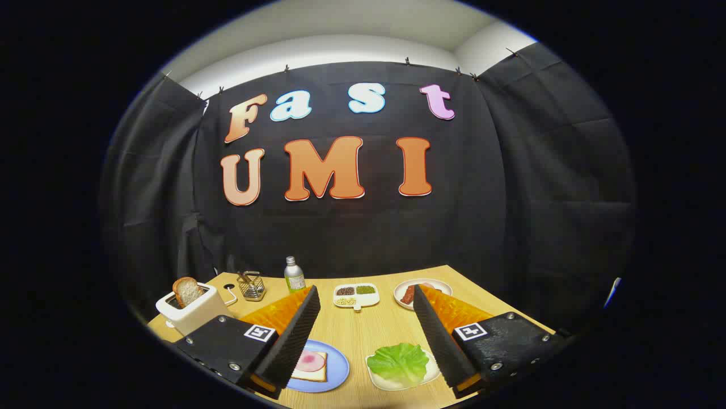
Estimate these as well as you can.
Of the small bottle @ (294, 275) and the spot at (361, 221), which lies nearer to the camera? Of the small bottle @ (294, 275) and the spot at (361, 221), the lower depth value goes to the small bottle @ (294, 275).
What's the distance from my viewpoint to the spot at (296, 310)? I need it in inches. The spot at (296, 310) sits 3.9in from the camera.
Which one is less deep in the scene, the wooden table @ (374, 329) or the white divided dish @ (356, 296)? Out of the wooden table @ (374, 329) and the white divided dish @ (356, 296), closest to the camera is the wooden table.
